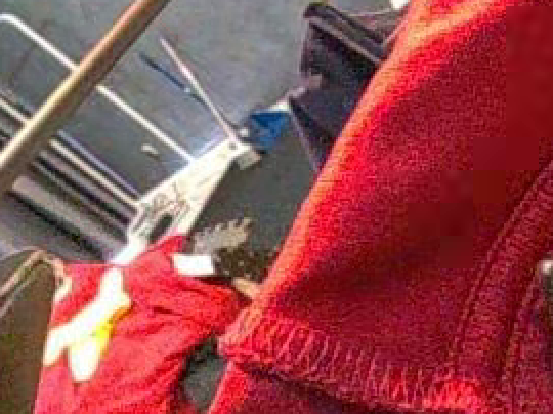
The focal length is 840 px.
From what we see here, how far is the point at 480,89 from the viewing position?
108mm

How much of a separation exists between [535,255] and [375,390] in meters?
0.027

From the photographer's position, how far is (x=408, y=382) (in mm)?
103

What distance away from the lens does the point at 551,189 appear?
0.361 feet

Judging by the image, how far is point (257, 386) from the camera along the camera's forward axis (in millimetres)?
106

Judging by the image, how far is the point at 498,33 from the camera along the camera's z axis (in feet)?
0.351

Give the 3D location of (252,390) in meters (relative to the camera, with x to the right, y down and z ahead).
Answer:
(-0.003, 0.023, 0.106)

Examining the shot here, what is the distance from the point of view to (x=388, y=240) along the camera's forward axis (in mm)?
106

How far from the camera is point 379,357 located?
10.3 cm

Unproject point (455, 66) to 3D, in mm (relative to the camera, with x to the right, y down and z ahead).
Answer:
(23, -19, 108)

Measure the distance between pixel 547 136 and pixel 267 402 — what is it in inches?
2.00

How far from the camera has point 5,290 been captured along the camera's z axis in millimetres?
91

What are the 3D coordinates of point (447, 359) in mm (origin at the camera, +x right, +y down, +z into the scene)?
(21, 19, 105)

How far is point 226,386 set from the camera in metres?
0.107
